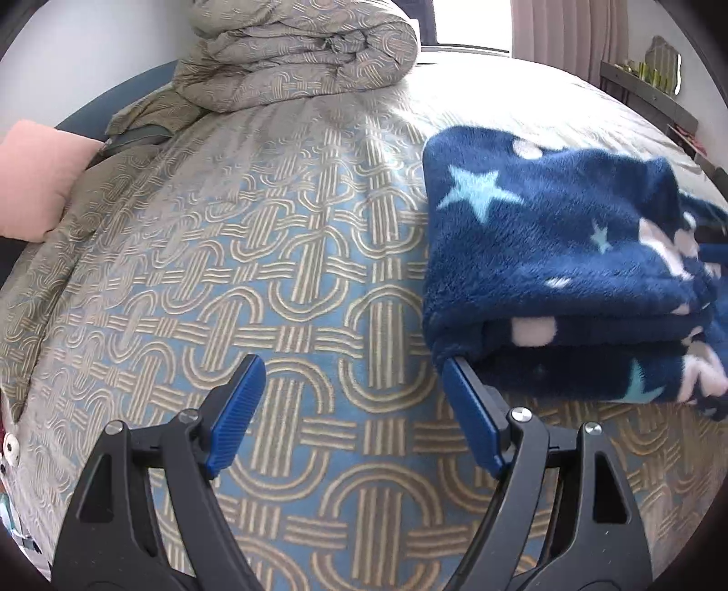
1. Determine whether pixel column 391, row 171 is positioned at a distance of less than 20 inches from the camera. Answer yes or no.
yes
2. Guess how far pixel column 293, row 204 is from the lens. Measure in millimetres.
Its depth is about 251 millimetres.
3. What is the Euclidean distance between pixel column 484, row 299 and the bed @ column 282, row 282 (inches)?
That's roughly 5.6 inches.
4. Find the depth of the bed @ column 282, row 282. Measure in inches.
7.8 inches from the camera.
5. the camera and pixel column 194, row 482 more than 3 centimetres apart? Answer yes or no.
yes
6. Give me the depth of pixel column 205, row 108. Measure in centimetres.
Depth: 59.6 centimetres.
